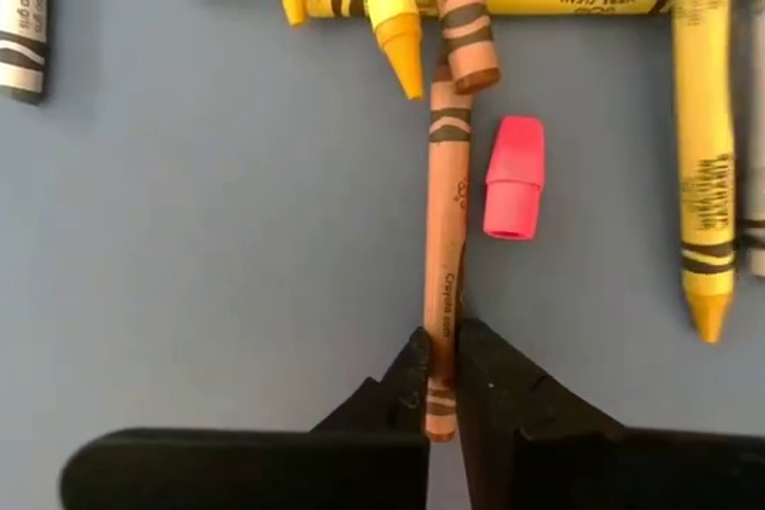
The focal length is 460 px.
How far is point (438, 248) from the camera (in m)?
0.094
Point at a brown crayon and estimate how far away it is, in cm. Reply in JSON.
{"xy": [449, 130], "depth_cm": 8.9}
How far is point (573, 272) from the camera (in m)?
0.096
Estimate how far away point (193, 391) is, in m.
0.113
